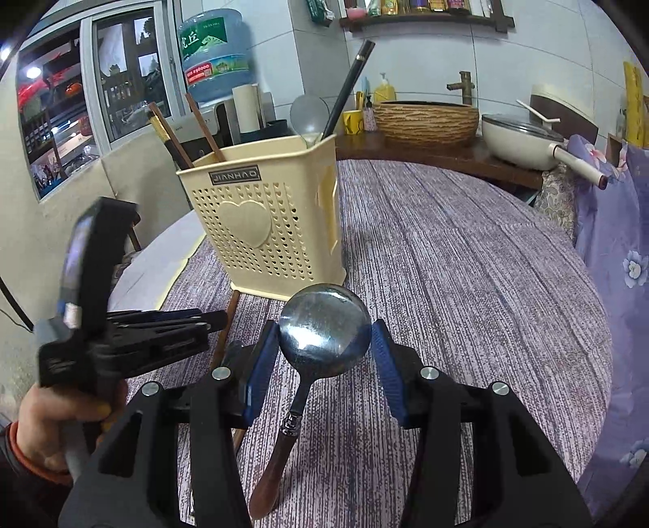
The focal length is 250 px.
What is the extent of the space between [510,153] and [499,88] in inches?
19.58

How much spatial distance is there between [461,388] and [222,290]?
0.283 metres

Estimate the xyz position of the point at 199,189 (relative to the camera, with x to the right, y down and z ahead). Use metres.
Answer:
(-0.114, -0.066, 0.199)

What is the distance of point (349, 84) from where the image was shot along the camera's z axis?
17.1 centimetres

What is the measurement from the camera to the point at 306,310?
0.397 feet

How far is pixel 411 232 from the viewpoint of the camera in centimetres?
32.9

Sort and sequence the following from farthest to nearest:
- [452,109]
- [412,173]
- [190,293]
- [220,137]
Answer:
[220,137], [452,109], [412,173], [190,293]

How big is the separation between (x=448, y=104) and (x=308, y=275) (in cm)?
97.2

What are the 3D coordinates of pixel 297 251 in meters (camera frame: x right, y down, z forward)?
(-0.024, -0.009, 0.216)

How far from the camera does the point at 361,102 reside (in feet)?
3.180

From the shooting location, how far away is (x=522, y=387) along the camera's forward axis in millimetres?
139

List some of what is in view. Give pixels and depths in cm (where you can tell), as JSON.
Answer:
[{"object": "condiment shelf", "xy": [422, 12]}, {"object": "round table", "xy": [466, 284], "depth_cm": 24.3}, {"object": "water dispenser", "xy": [214, 56]}, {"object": "lidded pan", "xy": [523, 142], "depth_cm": 44.0}]

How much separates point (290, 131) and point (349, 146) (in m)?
0.254

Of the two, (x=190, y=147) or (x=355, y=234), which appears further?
(x=190, y=147)

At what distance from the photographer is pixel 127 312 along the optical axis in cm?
17.0

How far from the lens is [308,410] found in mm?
167

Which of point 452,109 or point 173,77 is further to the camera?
point 173,77

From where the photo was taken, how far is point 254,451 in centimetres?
14.1
